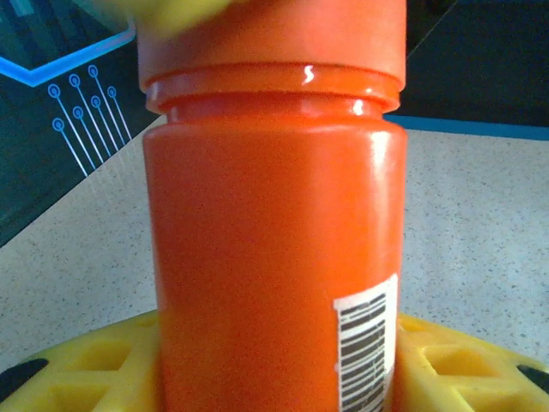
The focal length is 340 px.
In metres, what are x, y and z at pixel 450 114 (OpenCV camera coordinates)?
(0.301, -0.155, 0.565)

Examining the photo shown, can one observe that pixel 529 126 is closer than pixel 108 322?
No

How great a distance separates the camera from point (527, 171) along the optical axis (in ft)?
1.429

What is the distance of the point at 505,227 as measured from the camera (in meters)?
0.364

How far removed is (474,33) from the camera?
0.484m

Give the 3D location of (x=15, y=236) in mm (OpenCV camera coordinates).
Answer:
(-322, 38, 410)

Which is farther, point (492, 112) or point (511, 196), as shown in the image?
point (492, 112)

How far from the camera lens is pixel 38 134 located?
42.2 cm

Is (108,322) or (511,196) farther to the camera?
(511,196)

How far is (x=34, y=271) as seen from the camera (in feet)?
1.195

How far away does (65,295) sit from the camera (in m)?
0.337

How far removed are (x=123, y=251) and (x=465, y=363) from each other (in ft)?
1.236

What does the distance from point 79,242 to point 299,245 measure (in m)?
0.420

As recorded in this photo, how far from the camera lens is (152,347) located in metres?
0.067

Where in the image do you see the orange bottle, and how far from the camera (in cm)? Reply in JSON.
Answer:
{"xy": [271, 241], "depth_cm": 4.9}

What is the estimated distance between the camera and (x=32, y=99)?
409mm

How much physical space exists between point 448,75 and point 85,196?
0.580 m

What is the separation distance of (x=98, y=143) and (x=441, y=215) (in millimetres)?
496
